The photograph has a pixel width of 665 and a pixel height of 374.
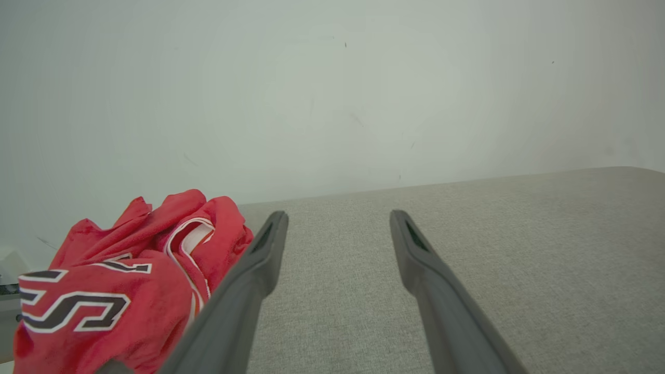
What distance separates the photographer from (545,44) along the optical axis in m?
0.613

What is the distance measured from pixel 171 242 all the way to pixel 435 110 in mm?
636

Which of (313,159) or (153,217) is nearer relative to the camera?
(153,217)

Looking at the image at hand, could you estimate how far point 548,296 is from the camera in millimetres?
219

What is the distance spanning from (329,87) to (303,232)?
1.276 ft

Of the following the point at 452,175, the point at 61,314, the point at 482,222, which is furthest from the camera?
the point at 452,175

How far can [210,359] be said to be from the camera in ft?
0.170

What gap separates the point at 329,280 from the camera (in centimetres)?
25.1

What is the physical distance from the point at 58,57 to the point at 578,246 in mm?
920

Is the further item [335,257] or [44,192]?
[44,192]

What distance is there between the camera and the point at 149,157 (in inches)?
24.00

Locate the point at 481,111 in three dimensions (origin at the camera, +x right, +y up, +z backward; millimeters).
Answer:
(400, 179, -674)

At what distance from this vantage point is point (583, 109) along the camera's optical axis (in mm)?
709

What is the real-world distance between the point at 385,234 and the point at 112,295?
256mm

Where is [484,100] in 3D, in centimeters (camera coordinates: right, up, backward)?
(40.0, 20.5, -66.0)

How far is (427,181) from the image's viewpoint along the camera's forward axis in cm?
75.1

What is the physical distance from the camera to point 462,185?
1.455 ft

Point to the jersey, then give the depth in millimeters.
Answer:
(119, 290), 150 millimeters
